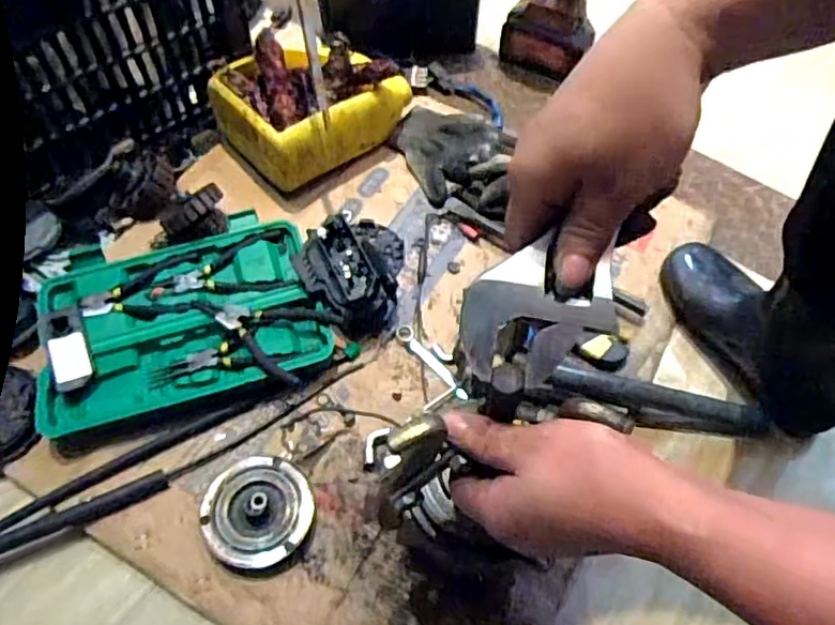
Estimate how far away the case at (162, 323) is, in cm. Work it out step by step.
Edges: (34, 418), (333, 330)
True span: about 33.6 cm
Apparent span = sqrt((333 - 34)^2 + (418 - 330)^2) = 312 px
Focal length: about 620 px
Depth = focal length * true span / apparent span = 620 * 33.6 / 312 = 66.8 cm
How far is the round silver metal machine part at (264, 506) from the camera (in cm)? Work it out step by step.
Edges: (198, 511), (315, 511)
True span: about 10.9 cm
Apparent span = 315 - 198 = 117 px
Depth = focal length * true span / apparent span = 620 * 10.9 / 117 = 57.8 cm
